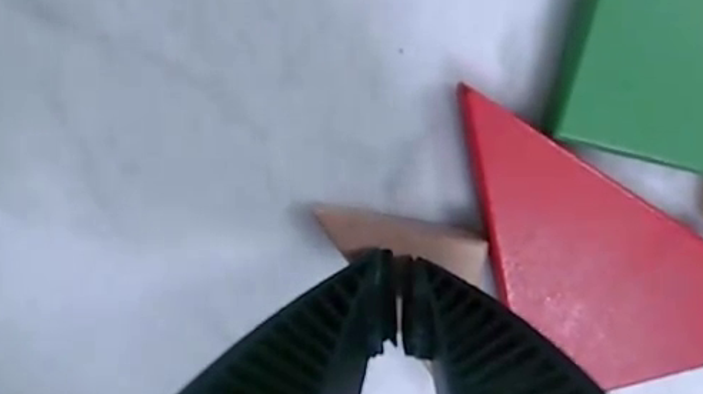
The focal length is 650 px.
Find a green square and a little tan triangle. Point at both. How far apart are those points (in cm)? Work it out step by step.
Green square: at (666, 59), depth: about 11.4 cm
Little tan triangle: at (409, 243), depth: about 12.4 cm
Difference in the image plane: about 5.6 cm
Depth difference = 12.4 - 11.4 = 1.0 cm
Distance = sqrt(difference in the image plane^2 + depth difference^2) = sqrt(5.6^2 + 1.0^2) = 5.7 cm
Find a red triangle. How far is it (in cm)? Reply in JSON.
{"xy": [616, 283], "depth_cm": 12.7}
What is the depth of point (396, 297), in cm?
12.3
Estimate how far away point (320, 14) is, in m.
0.118
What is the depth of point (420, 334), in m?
0.111
